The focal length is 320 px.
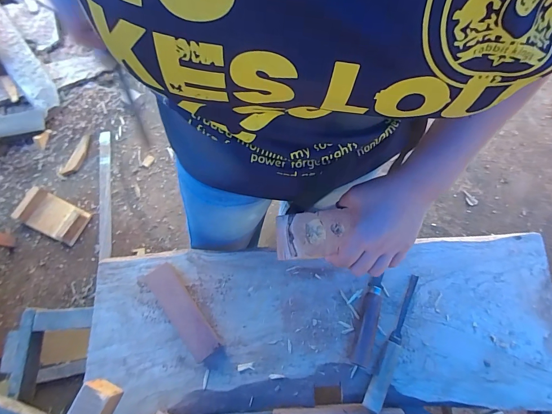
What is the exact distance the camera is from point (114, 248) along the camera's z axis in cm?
132.4

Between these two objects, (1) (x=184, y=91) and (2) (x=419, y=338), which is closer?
(1) (x=184, y=91)

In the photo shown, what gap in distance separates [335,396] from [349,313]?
144 millimetres

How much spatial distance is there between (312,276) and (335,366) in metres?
0.163

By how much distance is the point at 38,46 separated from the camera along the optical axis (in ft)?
5.416

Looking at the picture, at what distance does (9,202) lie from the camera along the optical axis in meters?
1.415

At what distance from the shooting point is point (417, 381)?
1.864 feet

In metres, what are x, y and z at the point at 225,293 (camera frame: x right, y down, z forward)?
(-0.098, 0.165, 0.616)

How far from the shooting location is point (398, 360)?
1.905ft

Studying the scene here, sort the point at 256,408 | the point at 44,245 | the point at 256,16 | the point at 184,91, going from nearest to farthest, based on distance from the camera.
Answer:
the point at 256,16
the point at 184,91
the point at 256,408
the point at 44,245

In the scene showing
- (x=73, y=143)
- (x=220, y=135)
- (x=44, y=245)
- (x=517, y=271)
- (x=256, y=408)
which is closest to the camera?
(x=220, y=135)

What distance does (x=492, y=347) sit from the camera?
1.935 feet

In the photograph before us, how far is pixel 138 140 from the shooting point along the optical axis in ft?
4.945

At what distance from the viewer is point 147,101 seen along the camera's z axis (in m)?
1.549

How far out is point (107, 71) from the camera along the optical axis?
5.318ft

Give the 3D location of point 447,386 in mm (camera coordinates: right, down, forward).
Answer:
(297, 311, 566)

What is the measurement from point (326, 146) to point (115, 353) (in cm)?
54.7

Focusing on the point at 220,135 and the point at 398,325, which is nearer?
the point at 220,135

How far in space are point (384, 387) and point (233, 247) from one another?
1.289 ft

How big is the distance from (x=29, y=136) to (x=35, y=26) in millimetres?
657

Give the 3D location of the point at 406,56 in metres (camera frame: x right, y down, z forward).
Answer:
(0.062, -0.071, 0.155)

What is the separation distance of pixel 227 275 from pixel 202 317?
8.9 cm
